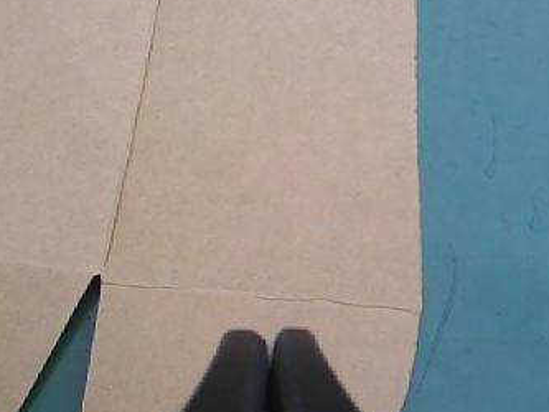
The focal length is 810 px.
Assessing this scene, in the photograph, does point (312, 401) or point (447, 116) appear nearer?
point (312, 401)

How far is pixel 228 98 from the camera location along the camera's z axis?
0.291 meters

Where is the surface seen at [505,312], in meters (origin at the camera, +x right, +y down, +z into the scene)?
(0.072, 0.033, 0.259)

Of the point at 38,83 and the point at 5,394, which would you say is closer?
the point at 5,394

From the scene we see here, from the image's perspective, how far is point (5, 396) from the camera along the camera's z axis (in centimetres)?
23.7

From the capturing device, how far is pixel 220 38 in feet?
0.996

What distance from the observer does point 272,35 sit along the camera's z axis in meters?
0.306

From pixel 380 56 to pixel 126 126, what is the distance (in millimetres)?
98

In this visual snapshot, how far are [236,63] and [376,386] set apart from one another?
127mm

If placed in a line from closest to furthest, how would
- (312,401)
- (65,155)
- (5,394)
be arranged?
(312,401)
(5,394)
(65,155)

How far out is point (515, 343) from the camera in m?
0.255

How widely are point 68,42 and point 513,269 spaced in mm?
177

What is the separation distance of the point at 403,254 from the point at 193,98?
9.2 cm

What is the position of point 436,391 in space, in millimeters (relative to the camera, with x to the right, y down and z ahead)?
(48, 55, 246)

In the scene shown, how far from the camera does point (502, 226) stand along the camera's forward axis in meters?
0.274

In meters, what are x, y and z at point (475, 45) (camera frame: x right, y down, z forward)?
(0.076, -0.061, 0.309)

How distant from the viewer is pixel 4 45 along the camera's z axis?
0.971 feet

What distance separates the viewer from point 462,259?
0.267 m

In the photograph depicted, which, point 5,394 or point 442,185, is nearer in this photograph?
point 5,394

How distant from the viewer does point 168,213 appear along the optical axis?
26.8 cm

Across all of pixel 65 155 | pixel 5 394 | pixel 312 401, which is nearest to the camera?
pixel 312 401

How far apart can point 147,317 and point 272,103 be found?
9.1 centimetres
